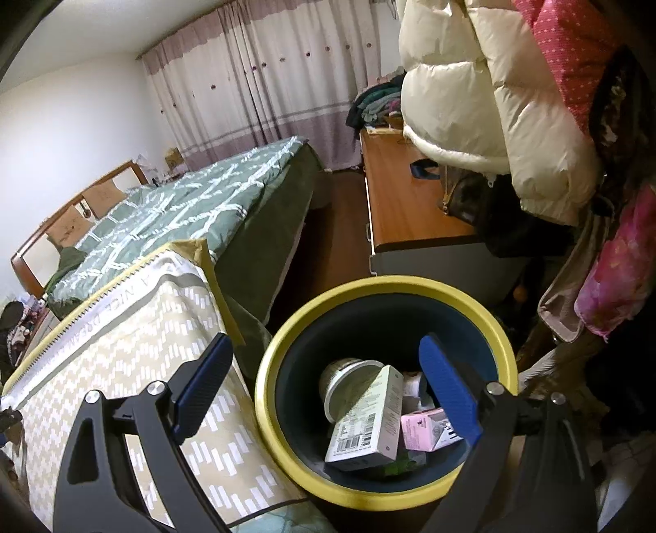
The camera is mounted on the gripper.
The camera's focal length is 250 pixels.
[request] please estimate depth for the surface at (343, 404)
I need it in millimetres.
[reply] ~267mm
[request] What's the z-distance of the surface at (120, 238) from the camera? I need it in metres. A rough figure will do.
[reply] ~1.16m
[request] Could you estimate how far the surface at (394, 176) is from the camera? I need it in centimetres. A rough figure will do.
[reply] ~85cm
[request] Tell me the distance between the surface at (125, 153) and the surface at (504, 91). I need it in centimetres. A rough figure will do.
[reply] ~345cm
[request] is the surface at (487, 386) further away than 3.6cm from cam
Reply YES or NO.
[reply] YES
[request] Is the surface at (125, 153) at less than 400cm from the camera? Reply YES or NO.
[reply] YES
